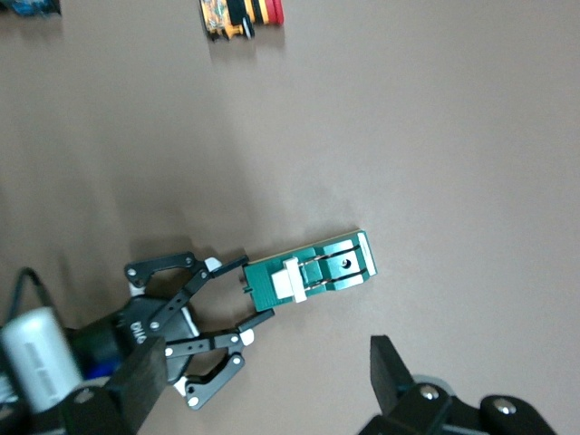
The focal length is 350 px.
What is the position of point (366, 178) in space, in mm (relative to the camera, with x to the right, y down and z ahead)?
(75, -41, 353)

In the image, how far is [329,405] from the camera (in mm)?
355

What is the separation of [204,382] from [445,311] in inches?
9.65

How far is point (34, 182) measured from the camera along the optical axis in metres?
0.35

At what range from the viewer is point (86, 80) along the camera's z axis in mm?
347

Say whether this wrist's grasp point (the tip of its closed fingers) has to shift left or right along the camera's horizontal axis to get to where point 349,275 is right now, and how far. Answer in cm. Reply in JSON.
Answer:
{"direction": "right", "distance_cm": 6.1}

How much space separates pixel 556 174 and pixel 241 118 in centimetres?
32.7

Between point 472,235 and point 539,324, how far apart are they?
0.385 ft

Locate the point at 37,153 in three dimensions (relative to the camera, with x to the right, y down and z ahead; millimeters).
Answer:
(-254, -65, 346)

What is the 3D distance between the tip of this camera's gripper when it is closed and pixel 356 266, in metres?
0.16

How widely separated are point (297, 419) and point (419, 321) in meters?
0.16

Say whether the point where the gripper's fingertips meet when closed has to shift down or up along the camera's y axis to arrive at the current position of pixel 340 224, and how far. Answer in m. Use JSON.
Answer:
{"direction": "up", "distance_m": 0.054}

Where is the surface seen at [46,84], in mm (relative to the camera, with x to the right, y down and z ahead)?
(-245, -134, 346)

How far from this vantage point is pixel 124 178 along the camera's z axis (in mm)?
348

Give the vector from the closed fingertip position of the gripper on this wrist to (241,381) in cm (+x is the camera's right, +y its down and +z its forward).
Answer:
(-4.1, 10.6, 19.0)

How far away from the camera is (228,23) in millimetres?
331

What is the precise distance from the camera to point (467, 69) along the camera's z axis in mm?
353

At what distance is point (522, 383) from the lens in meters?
0.36

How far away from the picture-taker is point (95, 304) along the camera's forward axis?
1.143 ft

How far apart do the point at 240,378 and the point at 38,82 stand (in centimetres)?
35.8

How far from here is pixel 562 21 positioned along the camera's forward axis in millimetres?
354

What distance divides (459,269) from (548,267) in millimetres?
94
